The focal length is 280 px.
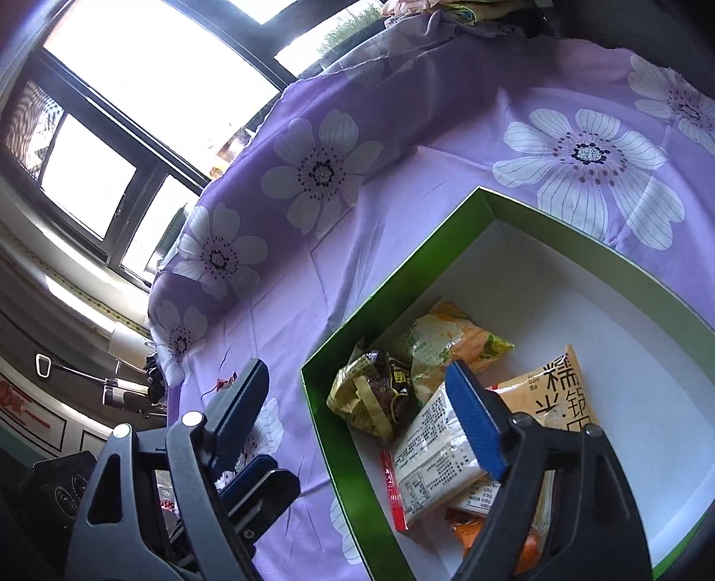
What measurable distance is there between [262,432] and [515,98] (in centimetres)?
60.0

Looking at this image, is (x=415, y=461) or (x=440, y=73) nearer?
(x=415, y=461)

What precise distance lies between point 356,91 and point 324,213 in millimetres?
239

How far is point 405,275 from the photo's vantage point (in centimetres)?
19.3

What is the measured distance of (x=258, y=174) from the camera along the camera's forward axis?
48.1 centimetres

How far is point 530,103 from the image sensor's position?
0.276 metres

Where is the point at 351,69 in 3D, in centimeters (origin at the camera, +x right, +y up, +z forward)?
(-1.4, 39.3, 37.1)

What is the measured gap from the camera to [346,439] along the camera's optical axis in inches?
6.89

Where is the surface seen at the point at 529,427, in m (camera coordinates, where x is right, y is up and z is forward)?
(0.049, -0.039, 0.061)

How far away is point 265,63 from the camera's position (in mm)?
752

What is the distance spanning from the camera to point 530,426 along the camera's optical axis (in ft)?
0.201

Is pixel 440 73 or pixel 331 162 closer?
pixel 440 73

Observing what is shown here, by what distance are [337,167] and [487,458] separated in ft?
1.633

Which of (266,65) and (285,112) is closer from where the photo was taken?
(285,112)

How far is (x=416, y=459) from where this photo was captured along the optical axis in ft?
0.457

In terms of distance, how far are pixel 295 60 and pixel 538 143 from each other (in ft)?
3.593

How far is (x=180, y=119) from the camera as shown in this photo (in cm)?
81.6

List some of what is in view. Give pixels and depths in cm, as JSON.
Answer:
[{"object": "crumpled yellow packet", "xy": [375, 397], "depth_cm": 17.2}]
